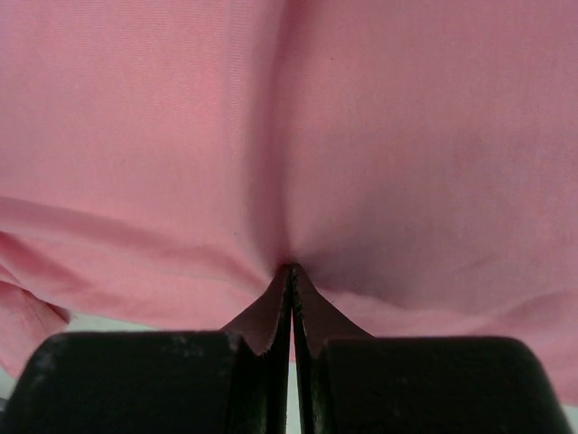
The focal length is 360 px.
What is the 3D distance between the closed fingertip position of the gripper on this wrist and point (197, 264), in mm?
45

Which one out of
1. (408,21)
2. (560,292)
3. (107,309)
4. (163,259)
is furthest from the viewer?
(107,309)

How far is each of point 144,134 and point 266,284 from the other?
77mm

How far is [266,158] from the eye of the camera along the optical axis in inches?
4.76

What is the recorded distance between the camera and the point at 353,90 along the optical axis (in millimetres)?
102

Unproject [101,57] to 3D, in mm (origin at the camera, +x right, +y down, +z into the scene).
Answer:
(-67, -57, 120)

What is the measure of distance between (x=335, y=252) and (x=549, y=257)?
0.069 meters

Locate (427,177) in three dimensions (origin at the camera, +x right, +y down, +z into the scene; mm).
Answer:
(40, -14, 109)

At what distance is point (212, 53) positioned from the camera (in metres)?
0.107

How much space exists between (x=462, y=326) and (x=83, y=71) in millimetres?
169

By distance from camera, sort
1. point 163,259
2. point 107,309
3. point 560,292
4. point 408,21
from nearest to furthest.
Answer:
point 408,21 < point 560,292 < point 163,259 < point 107,309

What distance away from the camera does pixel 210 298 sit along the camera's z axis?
173 millimetres

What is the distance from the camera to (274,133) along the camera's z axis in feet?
0.380

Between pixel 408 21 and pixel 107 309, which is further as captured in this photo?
pixel 107 309

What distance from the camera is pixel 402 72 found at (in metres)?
0.095

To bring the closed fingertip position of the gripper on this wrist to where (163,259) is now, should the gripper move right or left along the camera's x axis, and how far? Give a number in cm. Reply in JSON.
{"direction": "left", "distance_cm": 6.1}

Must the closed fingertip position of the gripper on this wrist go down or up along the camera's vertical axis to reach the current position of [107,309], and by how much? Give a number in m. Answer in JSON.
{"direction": "down", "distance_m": 0.032}

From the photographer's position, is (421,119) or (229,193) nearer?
(421,119)

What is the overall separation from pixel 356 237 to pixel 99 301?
0.516ft

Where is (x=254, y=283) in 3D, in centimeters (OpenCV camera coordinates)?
(-1.8, 2.7, 15.6)

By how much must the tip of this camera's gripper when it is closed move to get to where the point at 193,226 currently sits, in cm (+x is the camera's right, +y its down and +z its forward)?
(-4.2, -1.6, 0.2)

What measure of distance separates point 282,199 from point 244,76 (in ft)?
0.143

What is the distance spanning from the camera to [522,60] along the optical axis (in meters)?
0.086

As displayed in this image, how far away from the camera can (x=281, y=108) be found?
11.1 centimetres

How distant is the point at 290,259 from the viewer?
143 millimetres

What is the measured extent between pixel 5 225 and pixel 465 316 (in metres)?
0.227

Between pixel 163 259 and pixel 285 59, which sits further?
pixel 163 259
